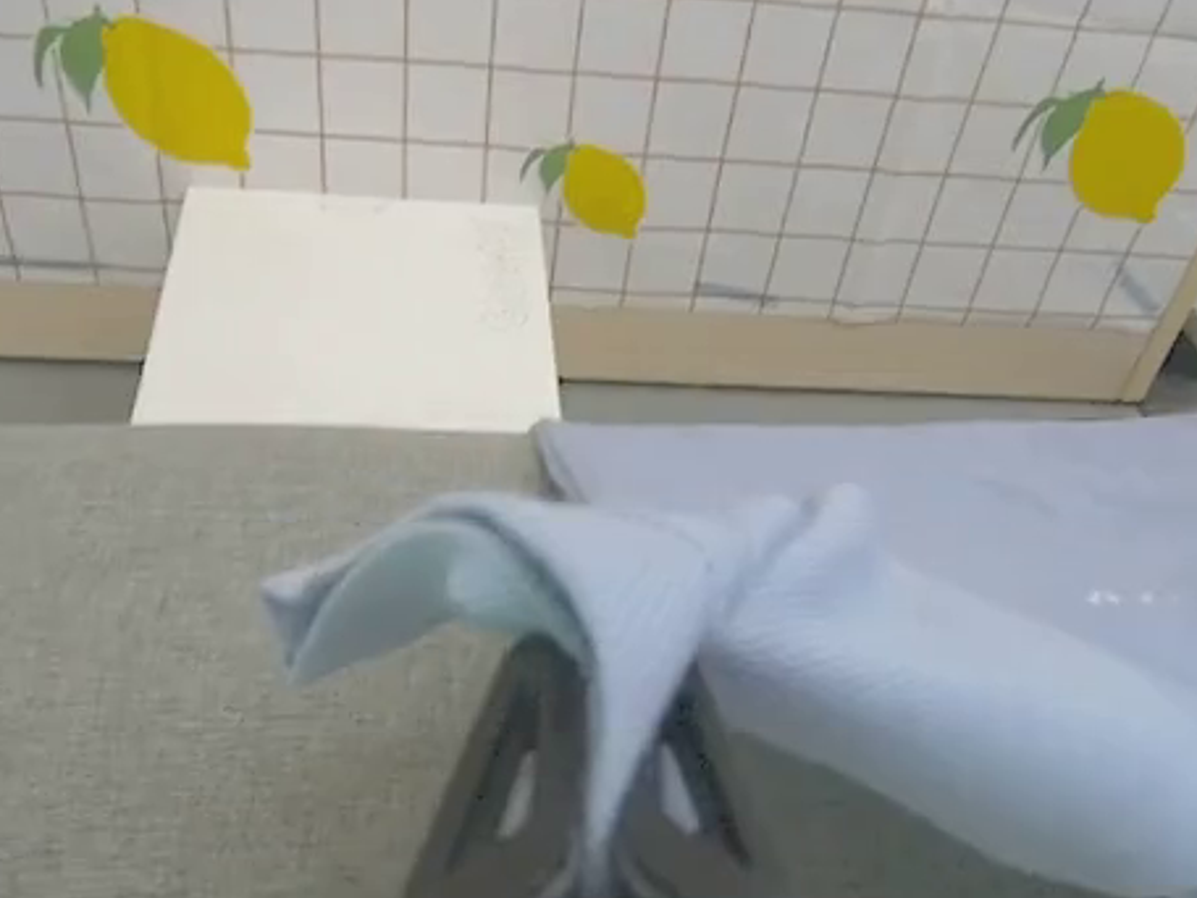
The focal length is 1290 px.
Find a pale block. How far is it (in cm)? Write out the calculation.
Pixel: (355, 316)
Edges: (159, 304), (550, 315)
Apparent size = sqrt((550 - 159)^2 + (315 - 304)^2) = 391 px
Physical size: about 21.3 cm
Depth = focal length * physical size / apparent size = 1290 * 21.3 / 391 = 70.3 cm
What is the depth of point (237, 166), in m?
0.765
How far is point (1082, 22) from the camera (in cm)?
73.0
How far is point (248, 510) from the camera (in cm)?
31.3
